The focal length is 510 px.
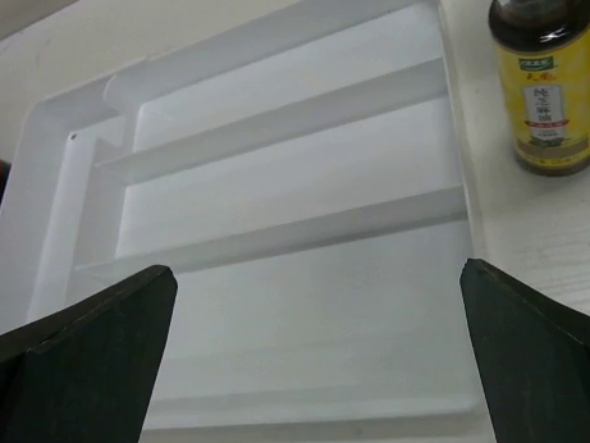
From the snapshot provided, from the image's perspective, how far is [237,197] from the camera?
1.139 feet

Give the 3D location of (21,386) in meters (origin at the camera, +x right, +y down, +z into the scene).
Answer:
(-0.043, 0.026, 0.082)

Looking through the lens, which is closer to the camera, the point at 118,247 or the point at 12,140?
the point at 118,247

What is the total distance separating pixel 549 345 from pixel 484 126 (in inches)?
8.51

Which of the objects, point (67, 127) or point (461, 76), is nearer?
point (461, 76)

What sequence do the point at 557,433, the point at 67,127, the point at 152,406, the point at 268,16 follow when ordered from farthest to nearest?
the point at 67,127 → the point at 268,16 → the point at 152,406 → the point at 557,433

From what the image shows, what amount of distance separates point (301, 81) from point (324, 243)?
0.418 feet

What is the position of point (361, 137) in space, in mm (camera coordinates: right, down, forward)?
(42, -53, 316)

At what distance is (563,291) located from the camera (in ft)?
0.75

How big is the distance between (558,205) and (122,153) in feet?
1.05

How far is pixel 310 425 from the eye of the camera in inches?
10.47

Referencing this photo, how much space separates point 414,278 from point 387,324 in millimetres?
28

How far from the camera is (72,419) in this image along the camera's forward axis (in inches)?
3.80

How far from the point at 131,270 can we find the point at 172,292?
22.1 centimetres

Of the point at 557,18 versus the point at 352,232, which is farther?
the point at 352,232

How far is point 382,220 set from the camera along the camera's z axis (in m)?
0.28

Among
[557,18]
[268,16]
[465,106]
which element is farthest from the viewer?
[268,16]

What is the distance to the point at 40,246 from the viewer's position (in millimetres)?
430

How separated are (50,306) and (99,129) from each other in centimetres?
15.8

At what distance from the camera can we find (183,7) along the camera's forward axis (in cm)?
47.0

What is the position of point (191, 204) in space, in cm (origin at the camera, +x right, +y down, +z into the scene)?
(-7.3, -1.3, 36.6)

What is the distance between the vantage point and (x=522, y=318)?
0.10 meters

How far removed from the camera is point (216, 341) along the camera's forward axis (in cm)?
31.3
